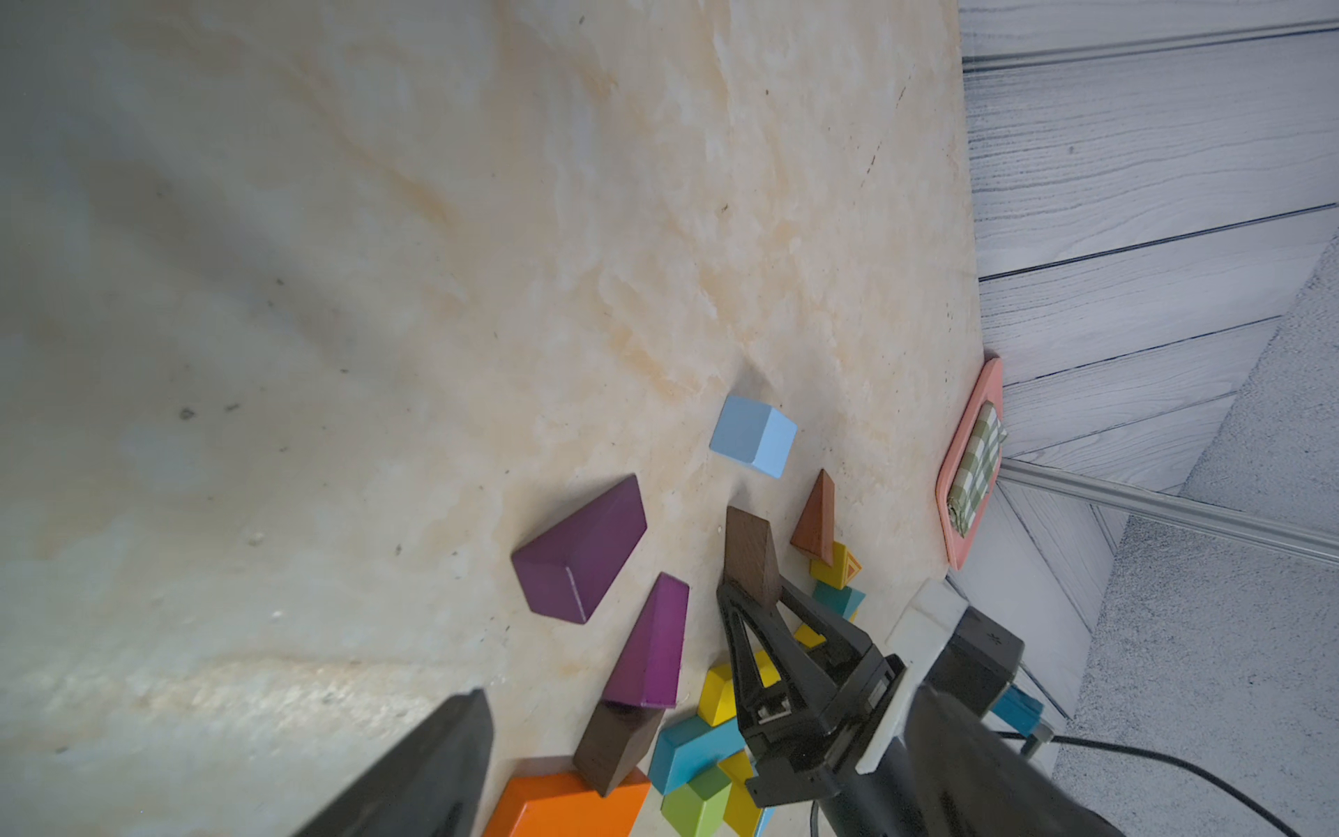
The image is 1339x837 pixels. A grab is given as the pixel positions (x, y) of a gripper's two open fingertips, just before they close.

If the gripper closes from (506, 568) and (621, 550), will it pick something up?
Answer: No

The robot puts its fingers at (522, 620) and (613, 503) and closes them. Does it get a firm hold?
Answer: No

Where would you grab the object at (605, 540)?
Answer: [[558, 626], [582, 489]]

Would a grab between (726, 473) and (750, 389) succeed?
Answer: Yes

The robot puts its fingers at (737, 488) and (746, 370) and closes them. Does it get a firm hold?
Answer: Yes

